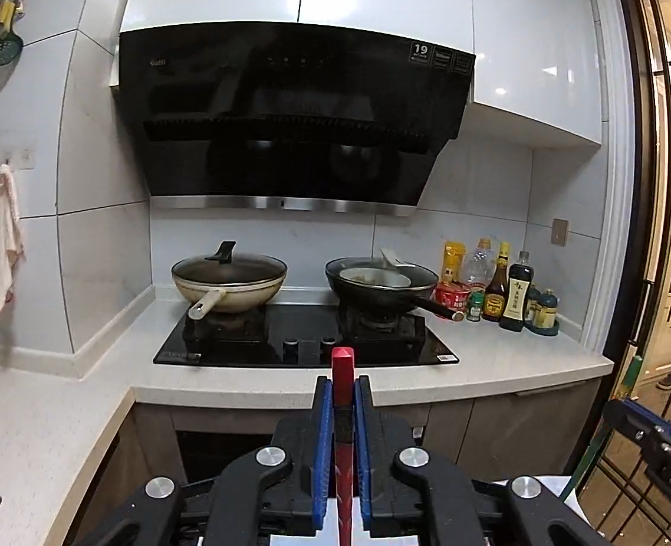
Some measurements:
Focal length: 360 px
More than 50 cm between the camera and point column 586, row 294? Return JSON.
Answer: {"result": true}
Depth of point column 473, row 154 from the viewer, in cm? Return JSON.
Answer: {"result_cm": 126.3}
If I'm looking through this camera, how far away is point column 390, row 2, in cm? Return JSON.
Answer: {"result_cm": 72.5}
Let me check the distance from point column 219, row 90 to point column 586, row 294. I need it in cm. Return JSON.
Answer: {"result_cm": 124.1}
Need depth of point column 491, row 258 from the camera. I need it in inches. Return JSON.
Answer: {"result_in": 49.0}
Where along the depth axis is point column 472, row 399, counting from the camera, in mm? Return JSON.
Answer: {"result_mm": 799}
